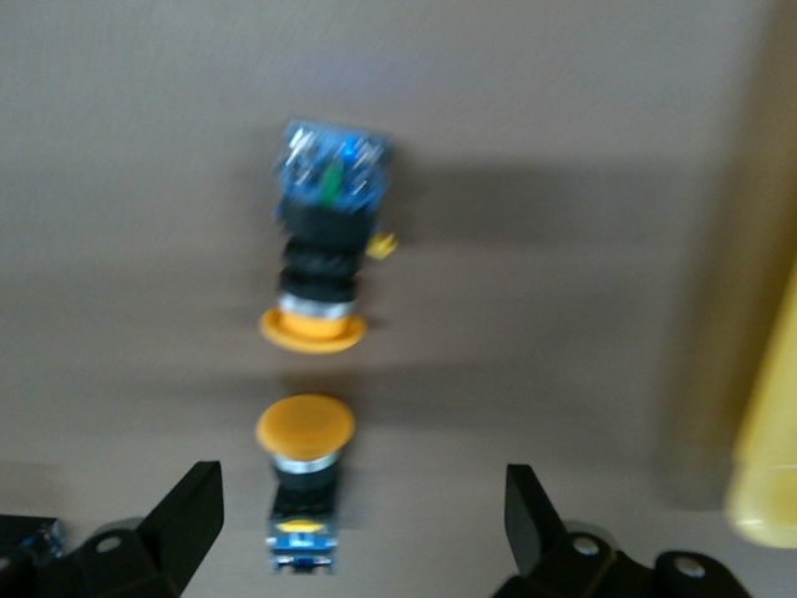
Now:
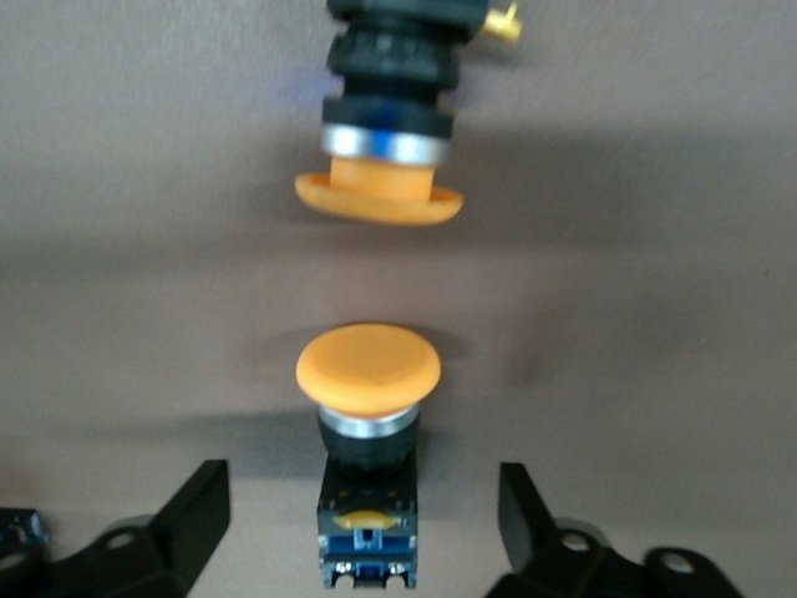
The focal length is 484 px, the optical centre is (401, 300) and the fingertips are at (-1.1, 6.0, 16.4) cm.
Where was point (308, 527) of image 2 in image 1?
[263, 532]
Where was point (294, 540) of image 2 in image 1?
[252, 541]
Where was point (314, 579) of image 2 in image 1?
[266, 570]
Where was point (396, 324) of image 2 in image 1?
[325, 393]
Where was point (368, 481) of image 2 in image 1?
[303, 500]
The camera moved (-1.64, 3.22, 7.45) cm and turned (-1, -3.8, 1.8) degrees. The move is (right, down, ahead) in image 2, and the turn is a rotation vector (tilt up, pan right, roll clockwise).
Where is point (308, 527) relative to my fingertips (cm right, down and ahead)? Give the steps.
In image 1: (263, 532)
Lens distortion: small
Corrected for the turn = (263, 532) rotated by (1, 3.8, -1.8) degrees = (305, 522)
Disparity in y = 522 - 527 = -5 px, too small to triangulate
Depth ≈ 18.1 cm
Right of the camera = (x - centre x) * depth / focal length = (308 - 401) * 18.1 / 484 = -3.5 cm
Down from the camera = (y - centre y) * depth / focal length = (527 - 300) * 18.1 / 484 = 8.5 cm
Offset = (right, down, depth) - fingertips = (-3.5, 8.5, 18.1) - (-1.1, 6.0, 16.4) = (-2.4, 2.5, 1.7) cm
Is that point where the fingertips would close? no
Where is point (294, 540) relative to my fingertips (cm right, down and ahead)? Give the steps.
In image 1: (252, 541)
Lens distortion: small, but the parallax is too slight for a reliable depth
Depth ≈ 18.4 cm
Right of the camera = (x - centre x) * depth / focal length = (294 - 401) * 18.4 / 484 = -4.1 cm
Down from the camera = (y - centre y) * depth / focal length = (540 - 300) * 18.4 / 484 = 9.1 cm
Offset = (right, down, depth) - fingertips = (-4.1, 9.1, 18.4) - (-1.1, 6.0, 16.4) = (-3.0, 3.1, 2.0) cm
Is that point where the fingertips would close? no
